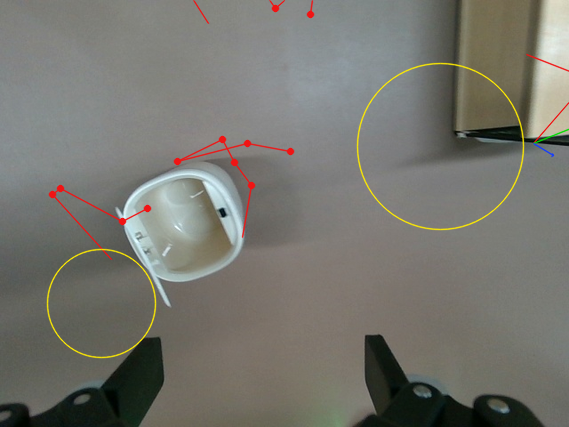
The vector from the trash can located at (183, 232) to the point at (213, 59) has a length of 255 millimeters.
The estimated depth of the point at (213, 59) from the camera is 477 millimeters.
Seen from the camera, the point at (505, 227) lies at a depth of 595 millimeters.
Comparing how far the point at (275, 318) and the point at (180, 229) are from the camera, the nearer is the point at (180, 229).
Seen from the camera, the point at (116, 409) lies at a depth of 103 millimeters.
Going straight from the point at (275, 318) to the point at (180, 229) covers 229 millimeters.
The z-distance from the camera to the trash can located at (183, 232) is 522 millimeters.
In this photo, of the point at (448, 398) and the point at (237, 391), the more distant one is the point at (237, 391).
